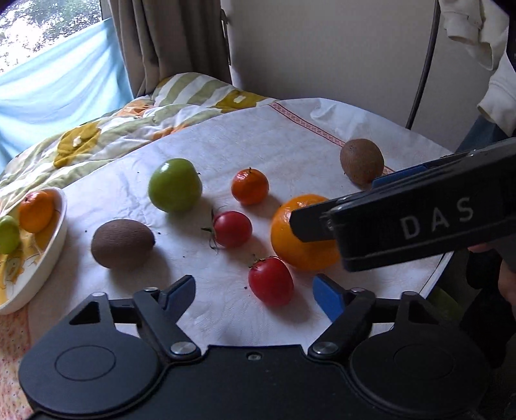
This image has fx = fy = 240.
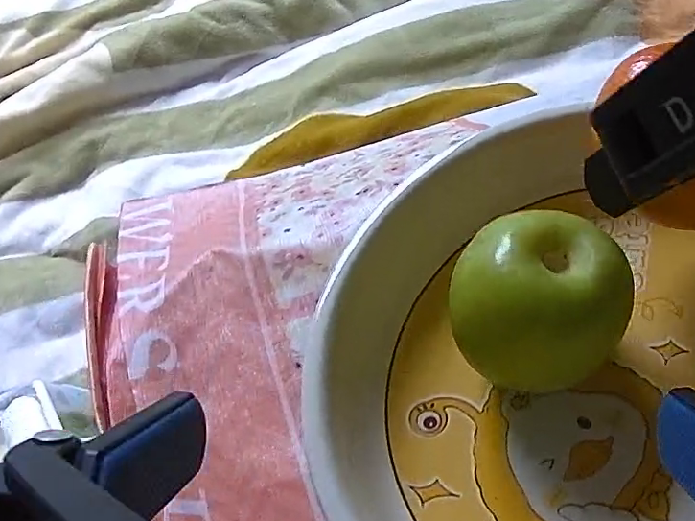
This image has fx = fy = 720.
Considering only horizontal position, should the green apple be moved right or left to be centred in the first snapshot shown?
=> right
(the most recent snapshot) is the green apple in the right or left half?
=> right
